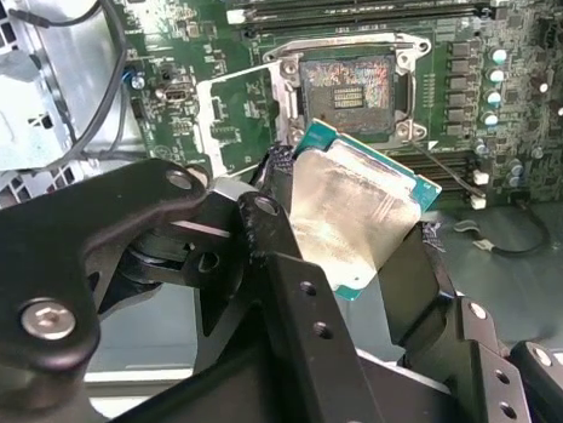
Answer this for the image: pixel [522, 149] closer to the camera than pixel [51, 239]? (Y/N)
N.
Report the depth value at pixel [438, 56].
29.5 centimetres.
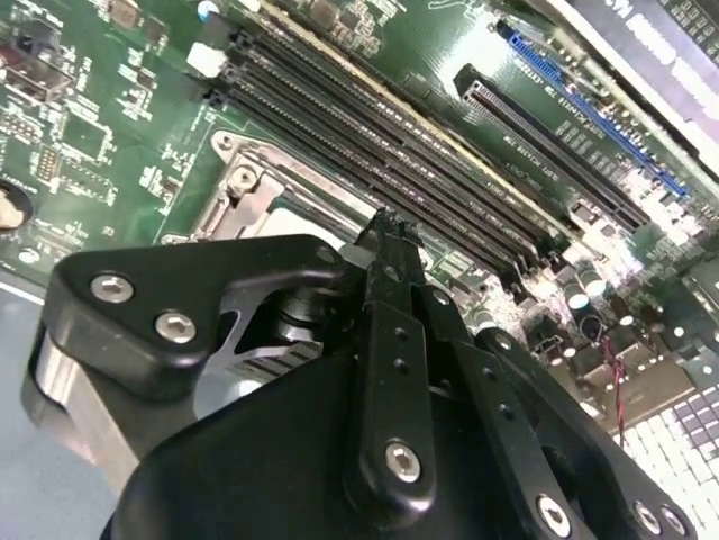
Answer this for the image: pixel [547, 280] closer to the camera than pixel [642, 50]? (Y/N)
N.
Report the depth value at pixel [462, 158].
16.3 centimetres.
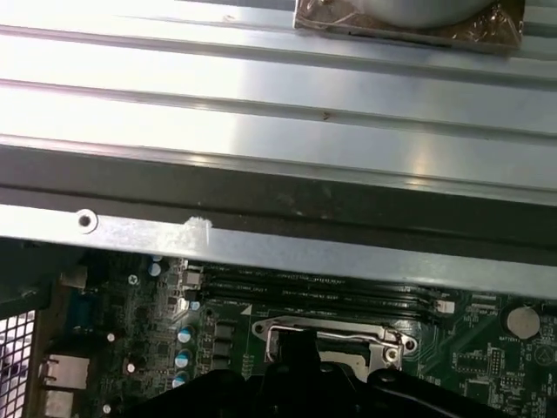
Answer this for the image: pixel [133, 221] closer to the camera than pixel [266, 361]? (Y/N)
Y.
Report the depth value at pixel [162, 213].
6.9 centimetres.
